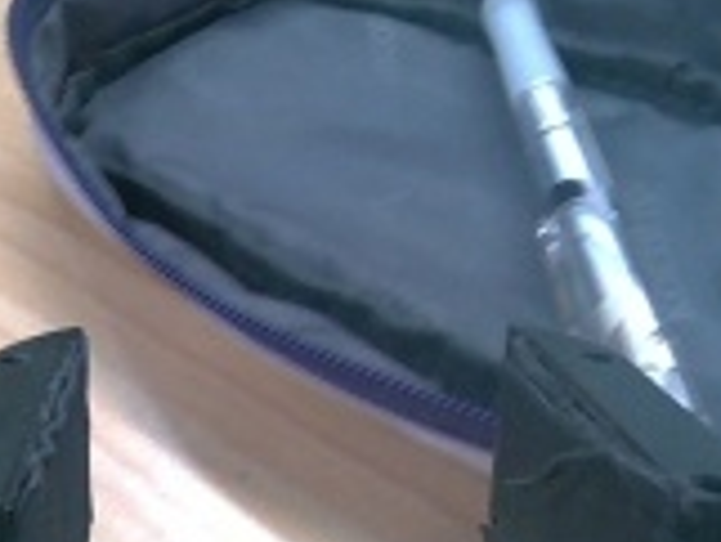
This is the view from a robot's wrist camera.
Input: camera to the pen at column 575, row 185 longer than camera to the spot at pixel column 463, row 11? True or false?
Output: False.
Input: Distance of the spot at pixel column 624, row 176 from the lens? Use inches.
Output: 8.3 inches.
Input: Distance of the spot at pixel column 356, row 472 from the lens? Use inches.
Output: 6.8 inches.
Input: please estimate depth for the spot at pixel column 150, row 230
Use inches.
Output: 7.5 inches.
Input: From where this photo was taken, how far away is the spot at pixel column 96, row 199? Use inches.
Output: 6.8 inches.
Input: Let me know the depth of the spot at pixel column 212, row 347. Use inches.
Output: 7.7 inches.
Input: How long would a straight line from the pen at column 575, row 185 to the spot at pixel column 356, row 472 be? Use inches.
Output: 2.6 inches.
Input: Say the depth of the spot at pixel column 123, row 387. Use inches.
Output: 7.5 inches.
